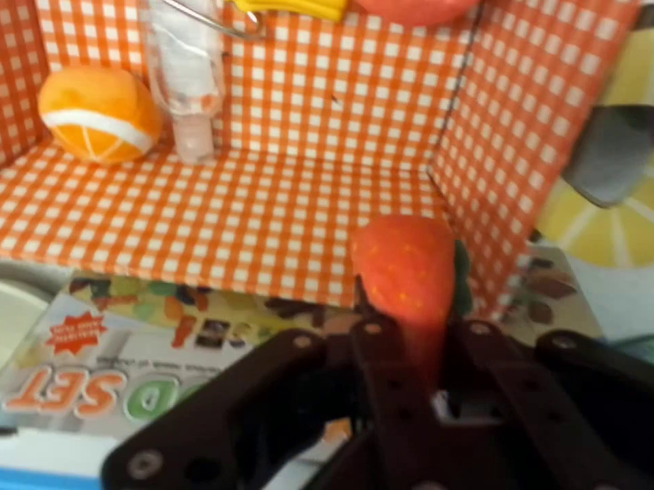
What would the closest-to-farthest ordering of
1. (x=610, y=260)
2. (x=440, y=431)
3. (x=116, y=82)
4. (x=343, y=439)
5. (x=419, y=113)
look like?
1. (x=440, y=431)
2. (x=610, y=260)
3. (x=343, y=439)
4. (x=116, y=82)
5. (x=419, y=113)

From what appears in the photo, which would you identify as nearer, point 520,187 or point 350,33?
point 520,187

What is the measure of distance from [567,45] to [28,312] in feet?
1.274

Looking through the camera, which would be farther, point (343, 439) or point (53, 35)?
point (53, 35)

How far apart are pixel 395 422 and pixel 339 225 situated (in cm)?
16.4

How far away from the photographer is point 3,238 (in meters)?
0.209

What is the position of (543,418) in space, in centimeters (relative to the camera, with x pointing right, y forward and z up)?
(3.8, 9.0, -3.0)

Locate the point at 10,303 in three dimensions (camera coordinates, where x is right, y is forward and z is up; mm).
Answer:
(-242, 369, -45)

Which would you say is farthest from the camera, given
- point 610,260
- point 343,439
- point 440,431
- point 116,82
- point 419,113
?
point 419,113

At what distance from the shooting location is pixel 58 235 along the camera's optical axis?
0.215 m

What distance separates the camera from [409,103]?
0.835 feet

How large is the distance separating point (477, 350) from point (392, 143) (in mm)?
172

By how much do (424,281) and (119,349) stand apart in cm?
15.6

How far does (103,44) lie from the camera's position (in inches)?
9.69

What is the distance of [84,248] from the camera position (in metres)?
0.213

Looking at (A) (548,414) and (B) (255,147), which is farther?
(B) (255,147)

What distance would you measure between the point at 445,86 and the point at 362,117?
0.044 meters

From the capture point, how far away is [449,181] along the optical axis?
25.5cm

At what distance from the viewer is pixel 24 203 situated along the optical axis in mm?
226

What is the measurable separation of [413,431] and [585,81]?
0.126 metres

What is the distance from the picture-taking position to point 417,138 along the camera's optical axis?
26.6 cm

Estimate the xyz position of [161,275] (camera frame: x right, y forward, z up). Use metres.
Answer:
(-0.071, 0.211, -0.013)

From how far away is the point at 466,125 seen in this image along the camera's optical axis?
239 mm
